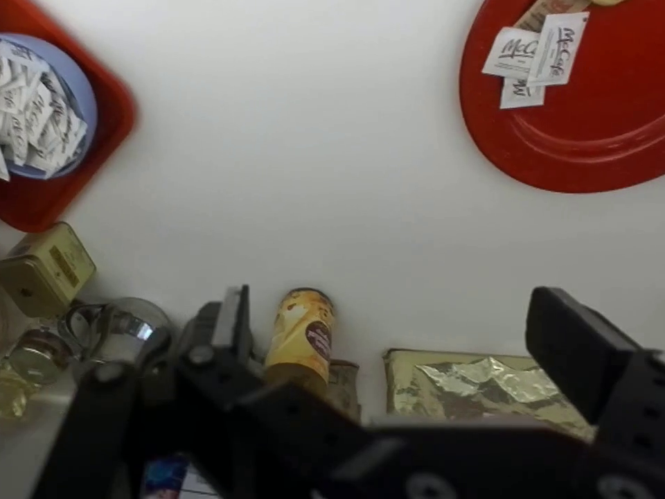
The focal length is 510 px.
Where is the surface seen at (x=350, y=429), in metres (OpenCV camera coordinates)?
(0.003, 0.030, 0.086)

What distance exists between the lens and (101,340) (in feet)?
2.505

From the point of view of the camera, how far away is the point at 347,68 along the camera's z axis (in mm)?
511

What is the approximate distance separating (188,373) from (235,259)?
0.571m

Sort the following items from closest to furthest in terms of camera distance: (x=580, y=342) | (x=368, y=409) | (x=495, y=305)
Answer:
1. (x=580, y=342)
2. (x=495, y=305)
3. (x=368, y=409)

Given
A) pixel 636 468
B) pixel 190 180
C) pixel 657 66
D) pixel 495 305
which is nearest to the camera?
pixel 636 468

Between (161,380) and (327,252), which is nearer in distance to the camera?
(161,380)

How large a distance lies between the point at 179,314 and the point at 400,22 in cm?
49.8

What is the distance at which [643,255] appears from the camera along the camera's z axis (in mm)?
603

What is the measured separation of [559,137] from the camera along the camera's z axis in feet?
1.739

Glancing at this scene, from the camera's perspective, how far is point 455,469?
0.277 ft

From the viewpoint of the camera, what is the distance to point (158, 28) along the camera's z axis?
1.659 feet

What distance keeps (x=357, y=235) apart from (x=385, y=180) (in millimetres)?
82

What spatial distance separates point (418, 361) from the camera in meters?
0.706

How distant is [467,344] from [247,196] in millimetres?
360

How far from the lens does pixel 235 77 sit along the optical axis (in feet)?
1.731

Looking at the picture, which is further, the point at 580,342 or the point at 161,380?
the point at 580,342

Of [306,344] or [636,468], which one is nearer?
[636,468]

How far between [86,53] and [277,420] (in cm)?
56.7

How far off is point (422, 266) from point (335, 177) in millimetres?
161

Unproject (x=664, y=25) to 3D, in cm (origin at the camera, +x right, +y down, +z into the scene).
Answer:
(28.6, -19.4, 46.6)

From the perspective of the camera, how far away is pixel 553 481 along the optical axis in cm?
8.7

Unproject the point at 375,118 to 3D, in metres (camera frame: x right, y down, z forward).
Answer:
(0.044, -0.137, 0.538)
